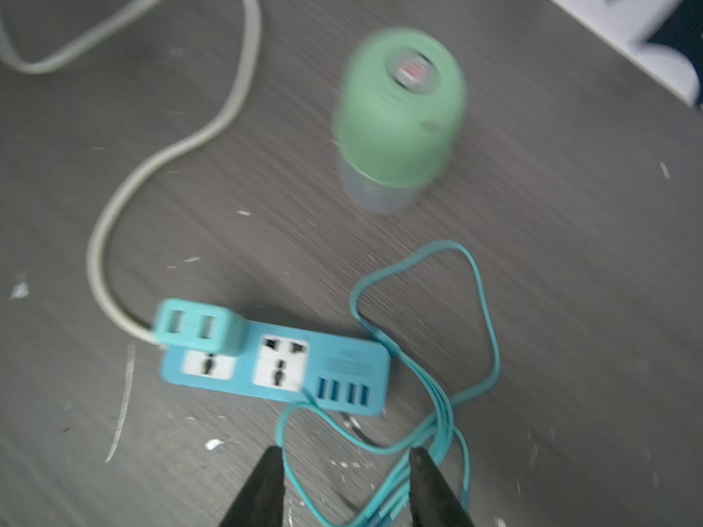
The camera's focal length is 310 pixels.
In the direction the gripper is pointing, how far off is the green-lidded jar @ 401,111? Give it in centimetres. approx. 15.1 centimetres
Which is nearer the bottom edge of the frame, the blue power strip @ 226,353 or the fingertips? the fingertips
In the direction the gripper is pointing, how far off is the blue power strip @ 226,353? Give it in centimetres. approx. 9.4 centimetres
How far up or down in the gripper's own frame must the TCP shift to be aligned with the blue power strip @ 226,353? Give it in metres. down 0.036 metres
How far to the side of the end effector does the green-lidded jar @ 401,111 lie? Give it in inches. right 0.9 inches
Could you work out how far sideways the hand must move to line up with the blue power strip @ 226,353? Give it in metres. left 0.085 metres
